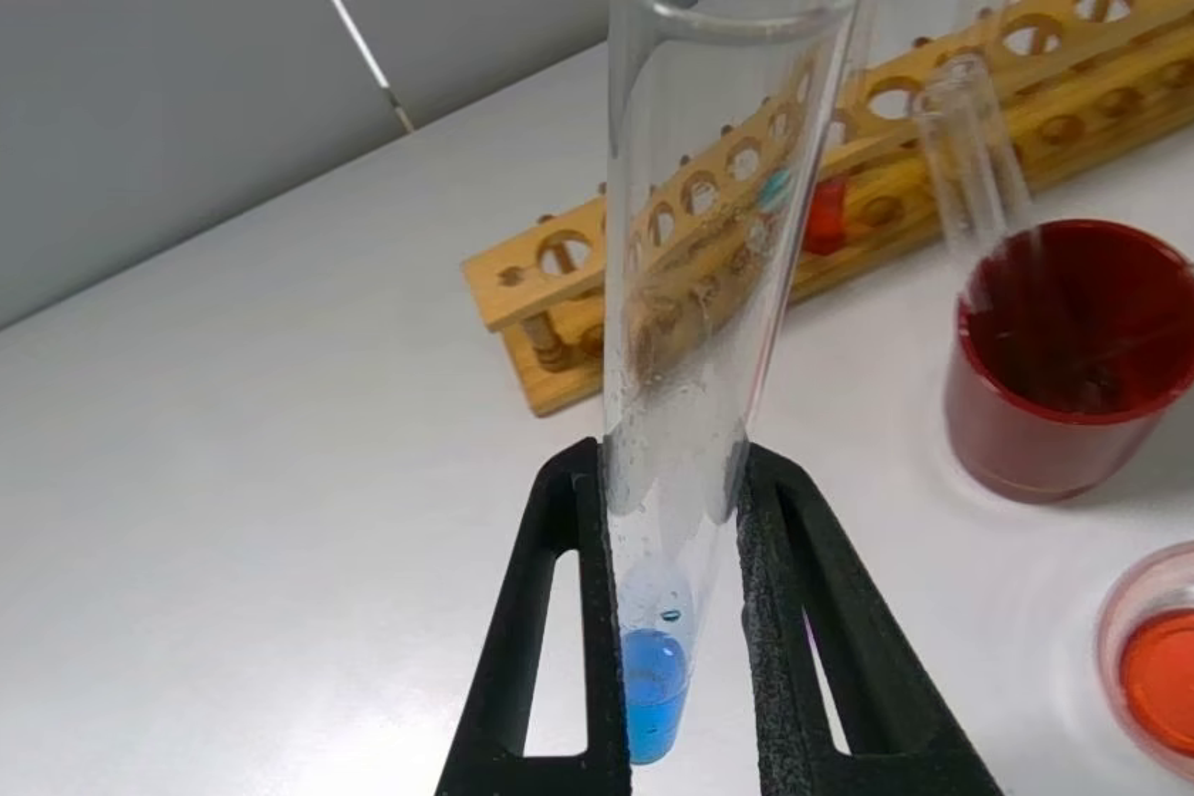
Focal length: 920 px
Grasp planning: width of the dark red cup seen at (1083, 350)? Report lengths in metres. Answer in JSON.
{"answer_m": 0.105}
